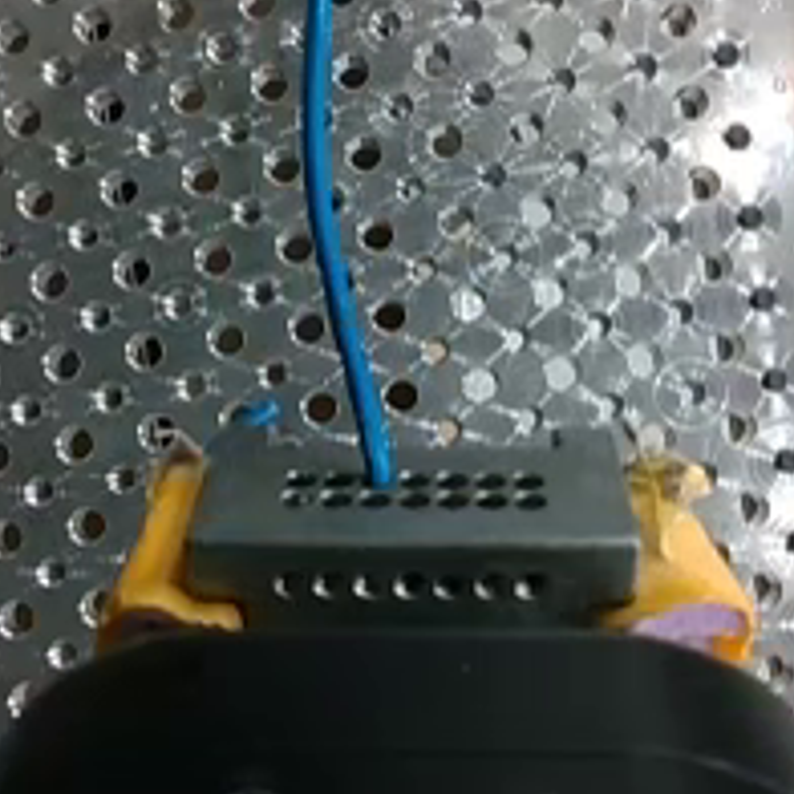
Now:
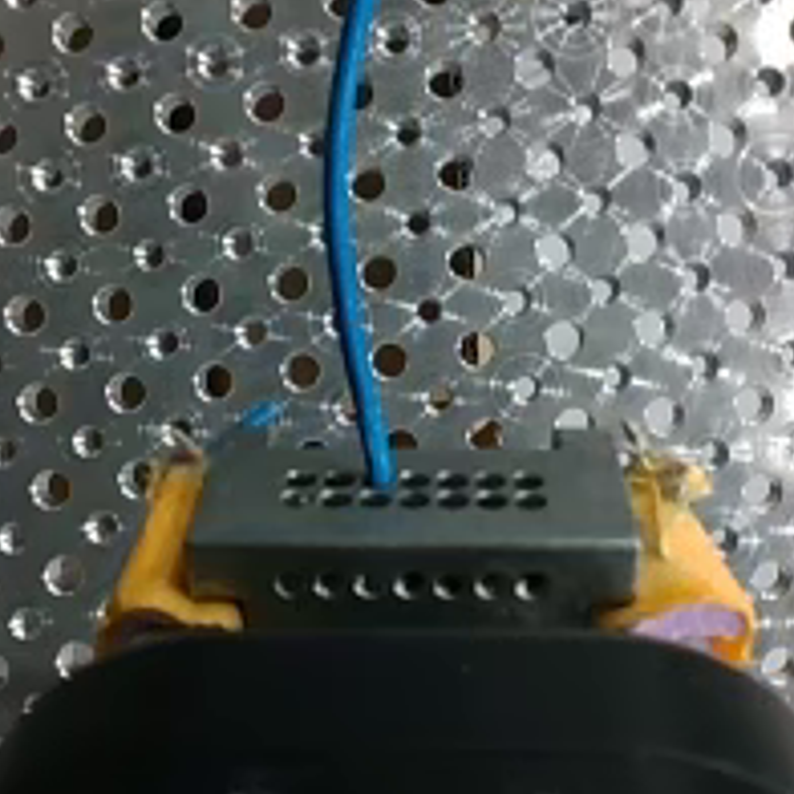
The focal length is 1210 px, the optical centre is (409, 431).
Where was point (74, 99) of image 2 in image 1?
[51, 340]
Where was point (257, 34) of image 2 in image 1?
[217, 279]
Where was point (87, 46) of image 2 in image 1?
[62, 293]
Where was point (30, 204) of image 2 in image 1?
[9, 436]
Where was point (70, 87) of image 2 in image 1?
[47, 329]
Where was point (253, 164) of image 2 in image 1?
[215, 394]
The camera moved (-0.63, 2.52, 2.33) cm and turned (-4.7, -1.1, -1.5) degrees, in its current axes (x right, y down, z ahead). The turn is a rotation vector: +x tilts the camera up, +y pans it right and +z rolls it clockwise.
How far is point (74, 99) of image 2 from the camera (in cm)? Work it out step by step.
Match in image 1: (51, 340)
Lens distortion: small
Without the rotation = (51, 340) rotated by (4.7, 1.1, 1.5) degrees = (77, 231)
Parallax in y = 231 − 99 = 132 px
Pixels from centre = 231 − 431 = -200 px
Depth = (focal length × move down − pixels from centre × move ahead) ÷ parallax = (1210 × 2.52 − (-200) × 2.33) ÷ 132 = (3049.2 − (-466)) ÷ 132 = 3515.2 ÷ 132 = 26.6 cm
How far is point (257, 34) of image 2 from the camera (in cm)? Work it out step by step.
Match in image 1: (217, 279)
Lens distortion: small
Without the rotation = (217, 279) rotated by (4.7, 1.1, 1.5) degrees = (244, 173)
Parallax in y = 173 − 34 = 139 px
Pixels from centre = 173 − 431 = -258 px
Depth = (focal length × move down − pixels from centre × move ahead) ÷ parallax = (1210 × 2.52 − (-258) × 2.33) ÷ 139 = (3049.2 − (-601.14)) ÷ 139 = 3650.34 ÷ 139 = 26.3 cm
